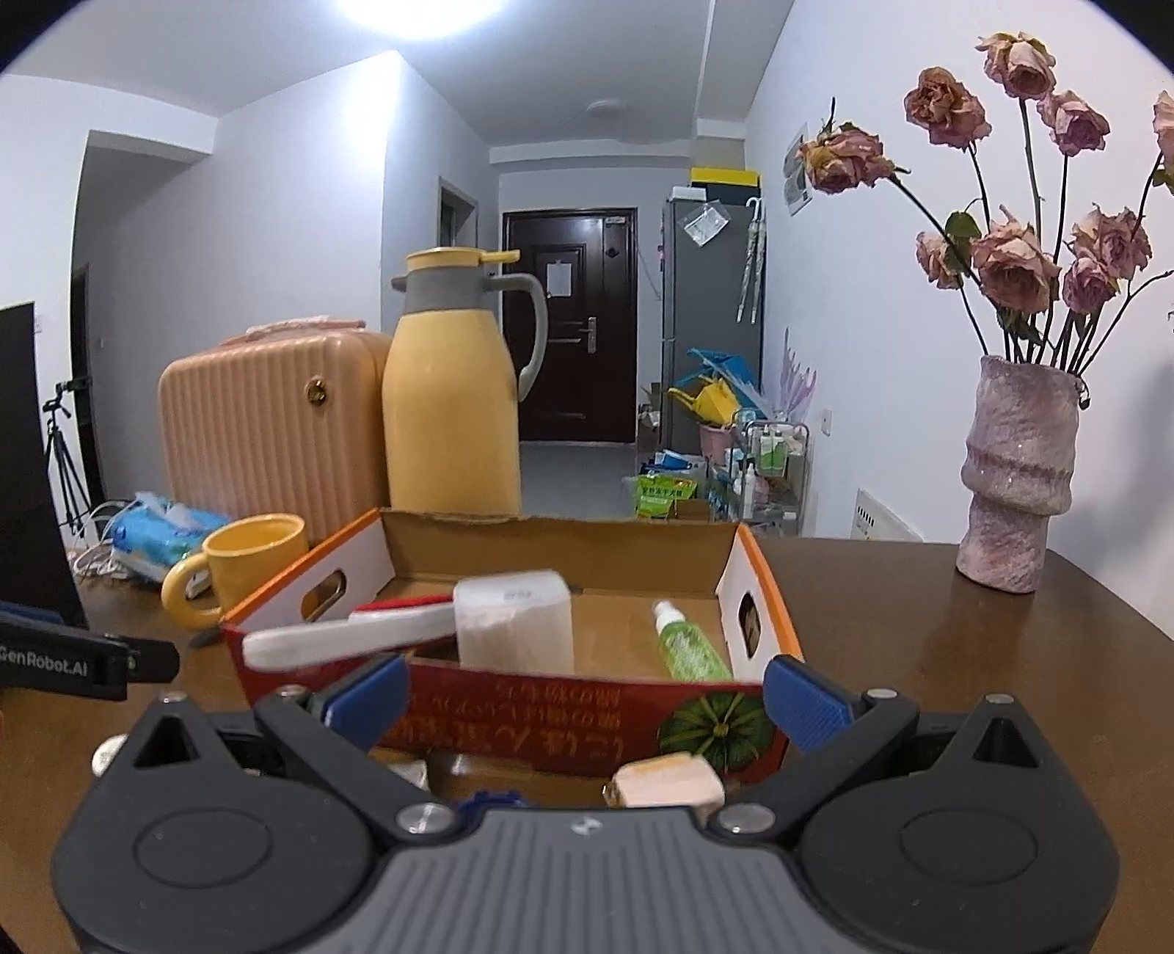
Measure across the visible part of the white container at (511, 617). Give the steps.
Real size ~ 6.2 cm
Edges: (456, 629), (571, 621)
Apparent size = sqrt((571 - 456)**2 + (629 - 621)**2) = 115 px
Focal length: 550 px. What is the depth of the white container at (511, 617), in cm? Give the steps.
Depth = focal length * real size / apparent size = 550 * 6.2 / 115 = 29.7 cm
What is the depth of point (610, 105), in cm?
301.0
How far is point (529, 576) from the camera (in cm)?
31.0
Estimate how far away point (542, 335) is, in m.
0.503
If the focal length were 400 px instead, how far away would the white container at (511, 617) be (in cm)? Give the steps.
Depth = focal length * real size / apparent size = 400 * 6.2 / 115 = 21.6 cm
